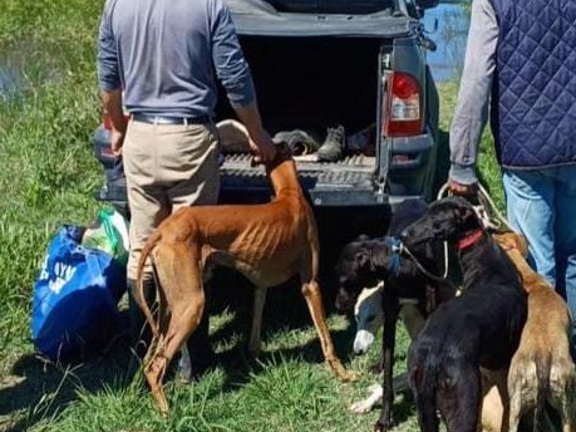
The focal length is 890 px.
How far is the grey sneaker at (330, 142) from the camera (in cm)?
510.5
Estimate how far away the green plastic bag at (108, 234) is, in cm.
448.8
